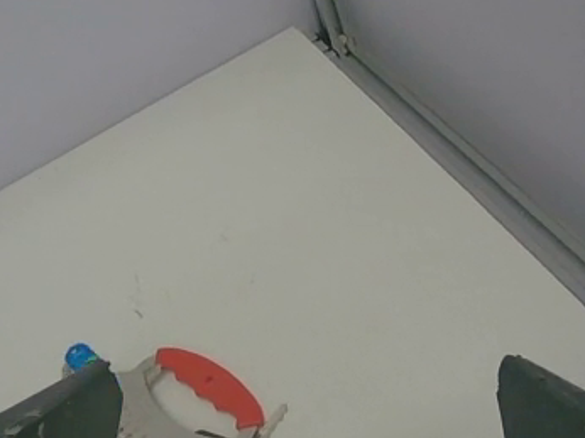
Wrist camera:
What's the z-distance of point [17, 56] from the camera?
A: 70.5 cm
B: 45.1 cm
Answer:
A
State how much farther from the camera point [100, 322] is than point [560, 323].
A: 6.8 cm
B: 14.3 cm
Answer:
B
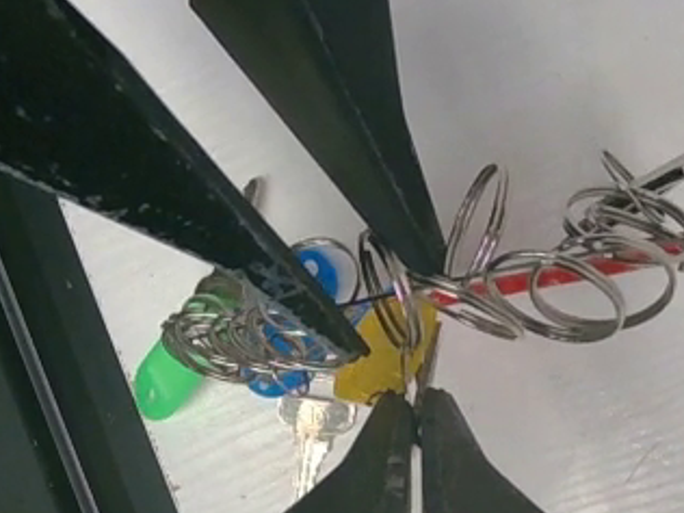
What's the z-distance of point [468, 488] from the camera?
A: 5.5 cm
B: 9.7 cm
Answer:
B
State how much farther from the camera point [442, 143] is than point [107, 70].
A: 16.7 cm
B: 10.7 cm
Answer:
A
